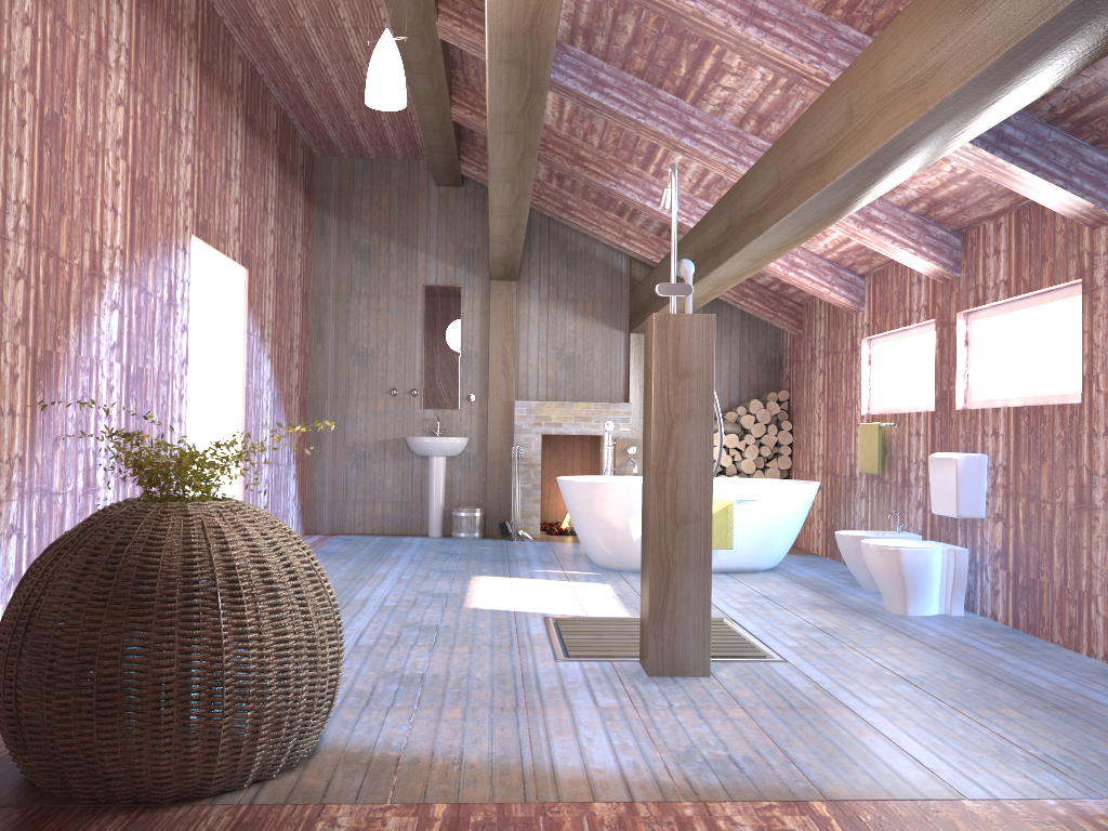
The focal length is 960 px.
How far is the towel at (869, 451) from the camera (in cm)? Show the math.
Opposite edges: (869, 422), (869, 473)
Real size ≈ 36.1 cm
Size in pixels = 473 - 422 = 51 px
Depth = focal length * real size / size in pixels = 960 * 36.1 / 51 = 679.5 cm
